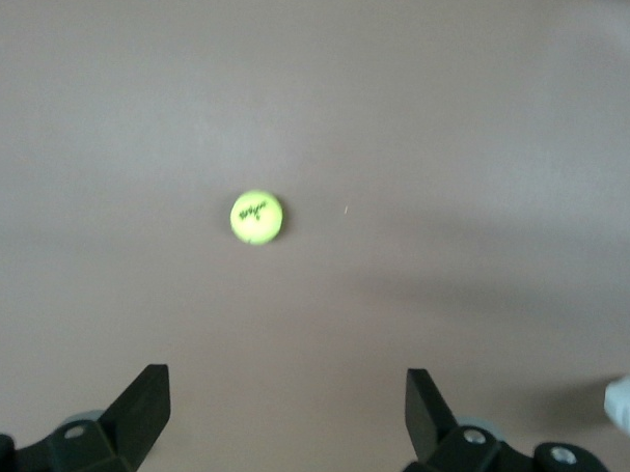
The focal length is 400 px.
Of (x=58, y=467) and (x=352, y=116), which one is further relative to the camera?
(x=352, y=116)

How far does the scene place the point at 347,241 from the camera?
57.9 centimetres

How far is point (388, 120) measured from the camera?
554 millimetres

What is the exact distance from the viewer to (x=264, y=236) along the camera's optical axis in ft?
1.742

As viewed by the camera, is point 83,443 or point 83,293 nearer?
point 83,443

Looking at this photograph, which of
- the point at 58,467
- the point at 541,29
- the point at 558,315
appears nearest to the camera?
the point at 58,467

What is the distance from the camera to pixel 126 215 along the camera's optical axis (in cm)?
58.9

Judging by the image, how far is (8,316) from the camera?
2.032 feet

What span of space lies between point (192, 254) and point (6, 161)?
0.307m

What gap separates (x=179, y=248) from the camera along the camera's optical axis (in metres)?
0.592

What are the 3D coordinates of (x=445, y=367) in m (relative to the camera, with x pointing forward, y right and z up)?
(0.597, 0.195, -0.197)

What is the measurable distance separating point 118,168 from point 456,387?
1.949 feet

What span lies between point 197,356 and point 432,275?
0.373 meters

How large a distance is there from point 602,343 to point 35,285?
2.798 feet

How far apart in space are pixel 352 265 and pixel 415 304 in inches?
4.31

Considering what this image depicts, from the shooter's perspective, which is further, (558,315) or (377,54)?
(558,315)

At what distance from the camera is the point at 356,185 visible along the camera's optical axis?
56.8 centimetres

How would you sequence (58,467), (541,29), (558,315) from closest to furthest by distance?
(58,467), (541,29), (558,315)

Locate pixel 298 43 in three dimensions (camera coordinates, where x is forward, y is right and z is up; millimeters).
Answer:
(547, -23, 263)

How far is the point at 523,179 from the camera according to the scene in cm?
55.7

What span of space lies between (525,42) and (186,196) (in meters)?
0.510

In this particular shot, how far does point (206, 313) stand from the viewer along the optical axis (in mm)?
603

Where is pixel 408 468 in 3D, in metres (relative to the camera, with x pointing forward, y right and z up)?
(0.088, 0.021, -0.052)
